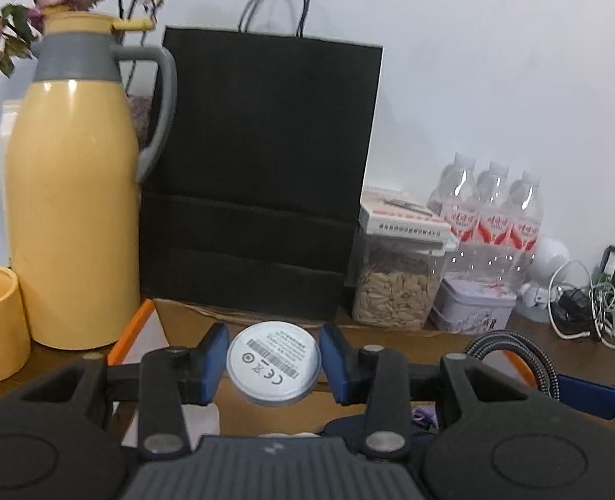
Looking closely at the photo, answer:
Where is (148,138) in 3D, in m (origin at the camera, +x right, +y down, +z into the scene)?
(-0.179, -0.127, 0.390)

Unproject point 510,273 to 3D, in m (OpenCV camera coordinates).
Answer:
(0.321, 0.039, 0.538)

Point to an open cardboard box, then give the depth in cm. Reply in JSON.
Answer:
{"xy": [198, 312], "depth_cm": 30.2}

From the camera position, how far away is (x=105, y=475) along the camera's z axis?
1.81 inches

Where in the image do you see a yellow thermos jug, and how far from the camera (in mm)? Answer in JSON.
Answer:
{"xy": [71, 206], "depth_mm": 268}

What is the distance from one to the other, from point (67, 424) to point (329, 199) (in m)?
0.378

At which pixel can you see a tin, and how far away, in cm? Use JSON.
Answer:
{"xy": [472, 307], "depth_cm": 44.8}

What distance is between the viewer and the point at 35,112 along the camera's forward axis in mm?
241

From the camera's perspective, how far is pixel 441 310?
0.474 meters

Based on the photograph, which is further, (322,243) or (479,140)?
(479,140)

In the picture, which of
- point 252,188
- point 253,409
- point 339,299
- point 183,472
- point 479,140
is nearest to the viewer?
point 183,472

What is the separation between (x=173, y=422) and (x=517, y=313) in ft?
2.046

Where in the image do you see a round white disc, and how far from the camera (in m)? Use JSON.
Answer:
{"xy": [274, 363], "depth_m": 0.133}

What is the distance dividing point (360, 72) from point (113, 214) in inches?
11.19

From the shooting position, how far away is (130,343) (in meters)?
0.240

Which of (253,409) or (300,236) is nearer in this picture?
(253,409)

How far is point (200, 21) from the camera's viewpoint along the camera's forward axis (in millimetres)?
439

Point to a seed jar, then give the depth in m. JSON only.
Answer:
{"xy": [396, 282], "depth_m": 0.437}

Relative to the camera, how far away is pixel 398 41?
46.3cm

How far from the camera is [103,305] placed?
31.2cm

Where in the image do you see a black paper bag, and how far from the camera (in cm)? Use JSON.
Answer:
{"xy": [259, 175], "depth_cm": 41.2}

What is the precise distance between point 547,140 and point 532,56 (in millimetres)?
139

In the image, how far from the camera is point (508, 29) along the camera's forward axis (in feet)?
1.489
